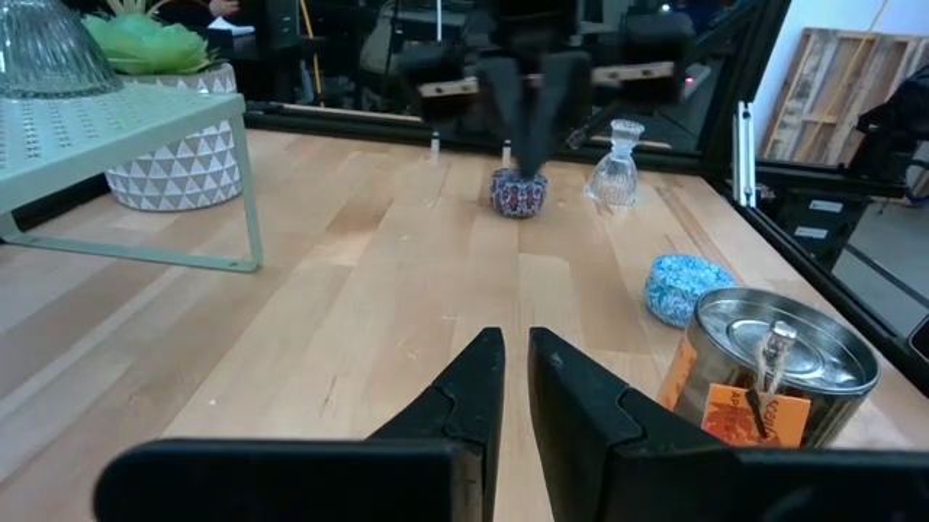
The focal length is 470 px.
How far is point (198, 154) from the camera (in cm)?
45.5
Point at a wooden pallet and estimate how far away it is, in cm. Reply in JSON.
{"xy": [891, 57], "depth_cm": 319.5}
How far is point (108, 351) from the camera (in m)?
0.30
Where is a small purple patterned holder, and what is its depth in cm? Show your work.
Position in the image: (517, 193)
Edges: (491, 188), (543, 199)
Size in pixels = sqrt((543 - 491)^2 + (199 - 188)^2) = 53 px
Actual size: about 5.9 cm
Distance from the camera = focal length * actual size / size in pixels = 470 * 5.9 / 53 = 52.3 cm
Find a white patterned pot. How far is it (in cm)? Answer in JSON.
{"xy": [182, 179], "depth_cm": 45.5}
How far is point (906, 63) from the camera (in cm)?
318.2
